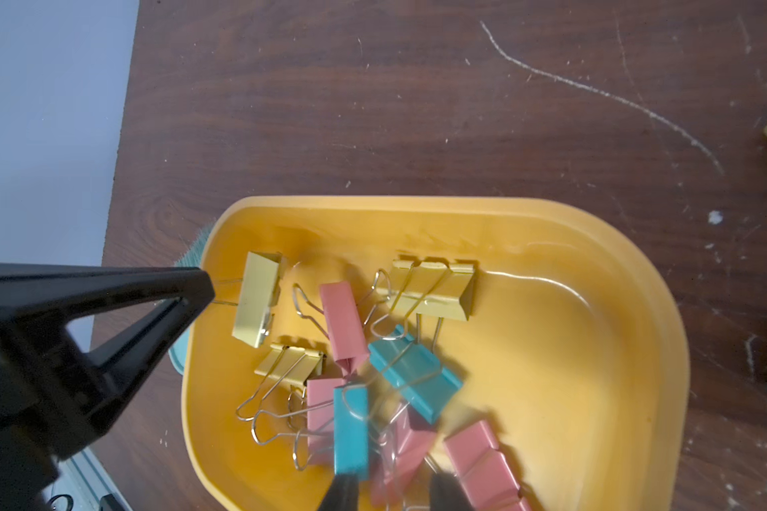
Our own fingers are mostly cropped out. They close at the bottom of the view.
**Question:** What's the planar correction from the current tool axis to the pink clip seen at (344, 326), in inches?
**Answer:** Shift 0.8 in to the left and 0.8 in down.

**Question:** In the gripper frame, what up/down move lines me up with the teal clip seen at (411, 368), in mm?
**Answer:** The TCP, moving up or down in the tool frame to center on the teal clip seen at (411, 368), needs to go 27 mm down.

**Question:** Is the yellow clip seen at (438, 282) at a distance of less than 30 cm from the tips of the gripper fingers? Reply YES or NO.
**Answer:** YES

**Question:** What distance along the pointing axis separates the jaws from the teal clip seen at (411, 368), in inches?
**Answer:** That'd be 3.6 in.

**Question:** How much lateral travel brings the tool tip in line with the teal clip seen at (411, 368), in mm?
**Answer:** That's 19 mm to the right.

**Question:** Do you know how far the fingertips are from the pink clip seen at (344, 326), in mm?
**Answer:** About 127 mm.

